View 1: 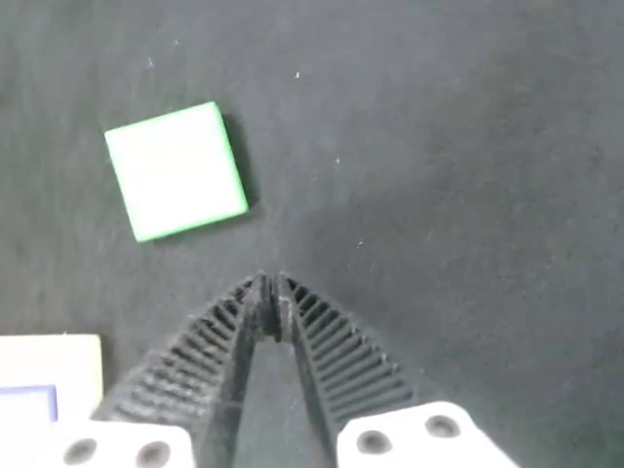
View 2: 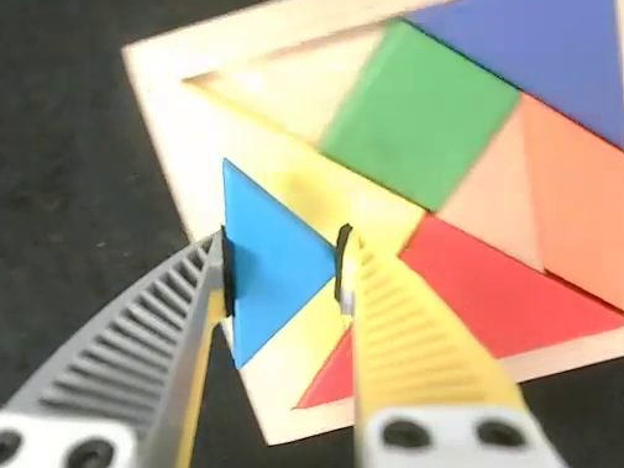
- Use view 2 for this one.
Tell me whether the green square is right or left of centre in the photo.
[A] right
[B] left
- A
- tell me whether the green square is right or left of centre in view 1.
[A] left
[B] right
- A
